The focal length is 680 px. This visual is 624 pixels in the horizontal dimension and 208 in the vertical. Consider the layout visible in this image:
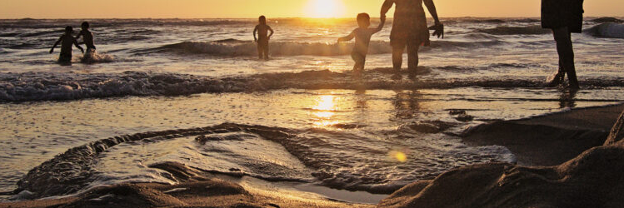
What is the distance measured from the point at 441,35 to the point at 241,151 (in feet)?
17.7

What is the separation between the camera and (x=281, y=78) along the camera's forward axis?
29.8 feet

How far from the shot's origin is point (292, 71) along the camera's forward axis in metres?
10.2

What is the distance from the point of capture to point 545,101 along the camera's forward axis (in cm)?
615

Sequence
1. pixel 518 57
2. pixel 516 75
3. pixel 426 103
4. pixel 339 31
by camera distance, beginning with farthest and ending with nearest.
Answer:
pixel 339 31
pixel 518 57
pixel 516 75
pixel 426 103

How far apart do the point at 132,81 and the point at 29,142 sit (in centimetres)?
406

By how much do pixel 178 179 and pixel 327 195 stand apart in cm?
77

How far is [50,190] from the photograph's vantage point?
10.7ft

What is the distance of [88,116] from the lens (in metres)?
5.79

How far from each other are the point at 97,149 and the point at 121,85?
4.16 meters

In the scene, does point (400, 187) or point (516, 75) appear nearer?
point (400, 187)

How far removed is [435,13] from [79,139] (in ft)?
16.9

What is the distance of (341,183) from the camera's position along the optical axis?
131 inches

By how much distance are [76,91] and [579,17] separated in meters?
5.40

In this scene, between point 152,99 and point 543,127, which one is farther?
point 152,99

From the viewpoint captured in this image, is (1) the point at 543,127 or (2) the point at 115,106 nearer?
(1) the point at 543,127

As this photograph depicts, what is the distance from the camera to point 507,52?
16.7m

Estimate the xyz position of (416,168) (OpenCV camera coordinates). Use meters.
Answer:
(0.55, 0.34, 3.55)

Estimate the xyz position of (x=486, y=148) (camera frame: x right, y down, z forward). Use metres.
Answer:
(1.04, 0.27, 4.02)

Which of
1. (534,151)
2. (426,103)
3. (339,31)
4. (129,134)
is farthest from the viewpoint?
(339,31)

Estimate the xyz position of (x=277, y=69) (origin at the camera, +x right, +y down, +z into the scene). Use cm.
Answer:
(-60, -62, 1227)

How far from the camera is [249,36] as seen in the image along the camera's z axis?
3139 centimetres

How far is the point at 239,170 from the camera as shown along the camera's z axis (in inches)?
145
